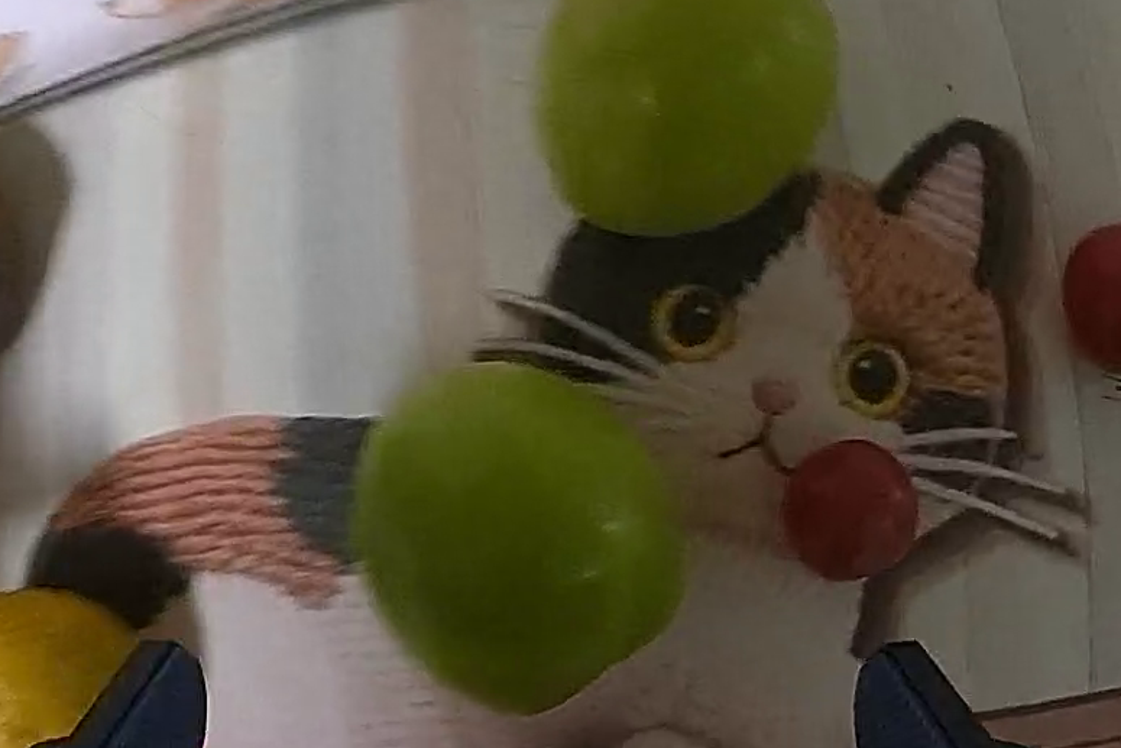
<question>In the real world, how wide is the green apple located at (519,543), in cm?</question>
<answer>I'd estimate 5.2 cm.</answer>
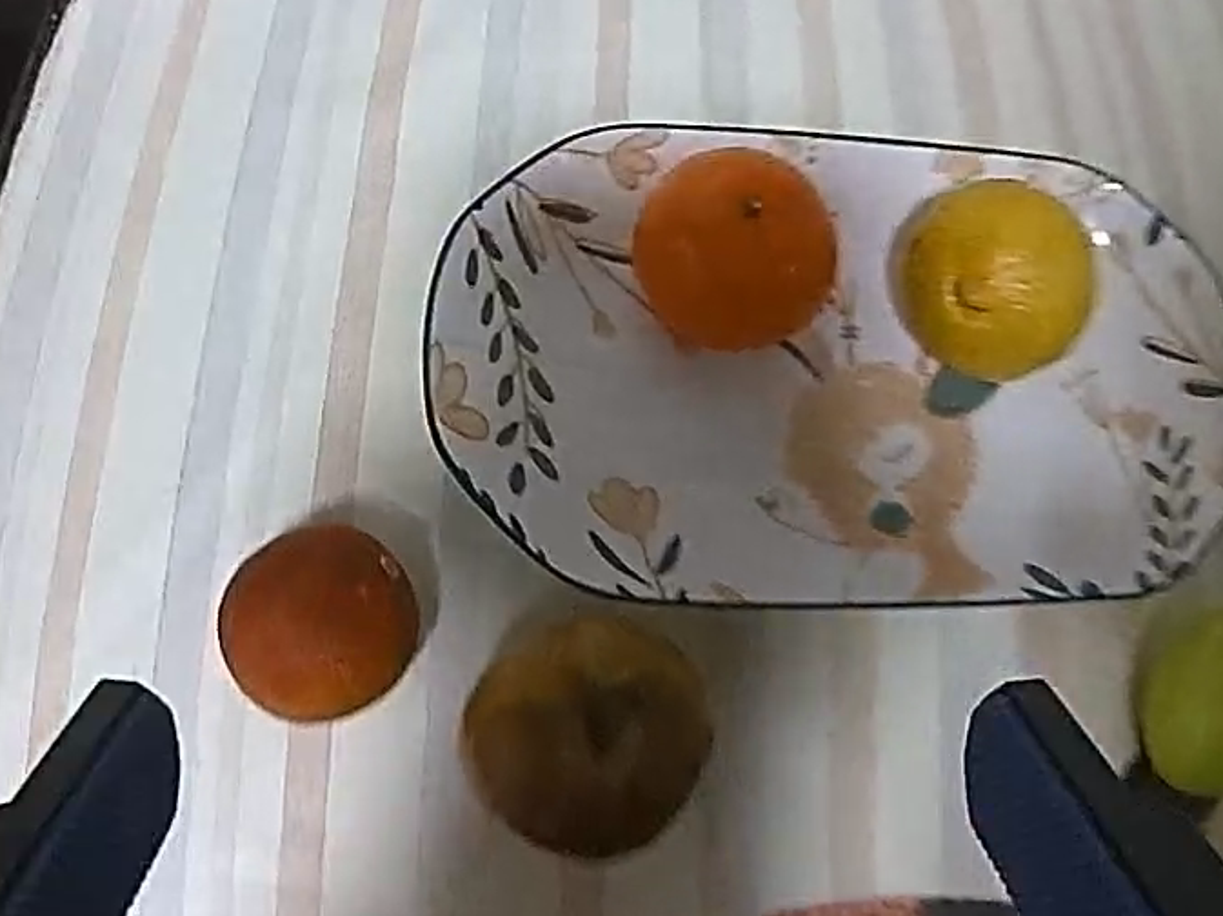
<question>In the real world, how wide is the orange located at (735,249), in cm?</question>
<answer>I'd estimate 6.1 cm.</answer>
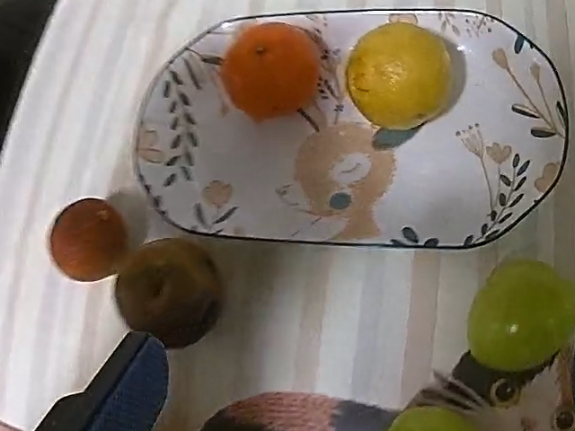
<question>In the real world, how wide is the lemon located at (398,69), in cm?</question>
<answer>I'd estimate 5.9 cm.</answer>
